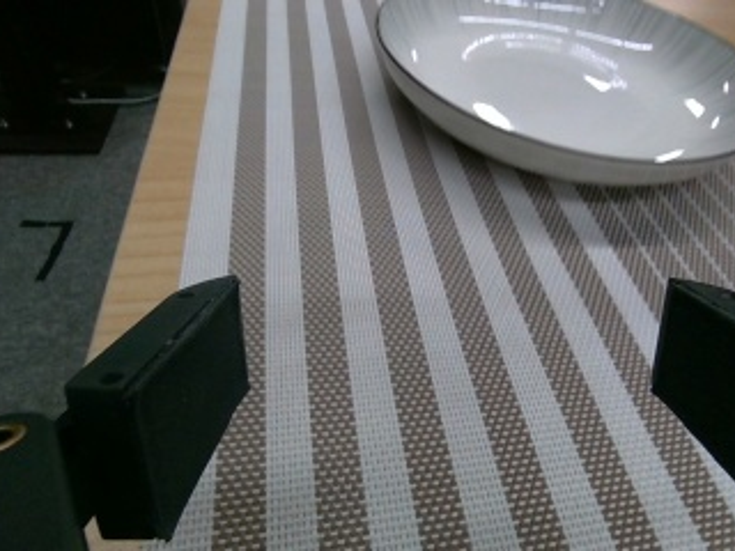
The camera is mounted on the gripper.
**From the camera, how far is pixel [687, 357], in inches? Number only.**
3.1

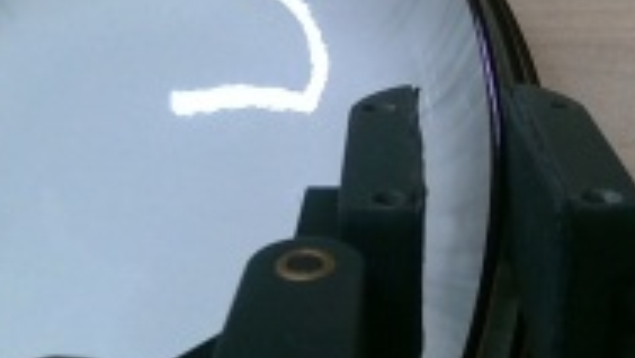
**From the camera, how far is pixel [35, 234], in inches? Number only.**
7.7

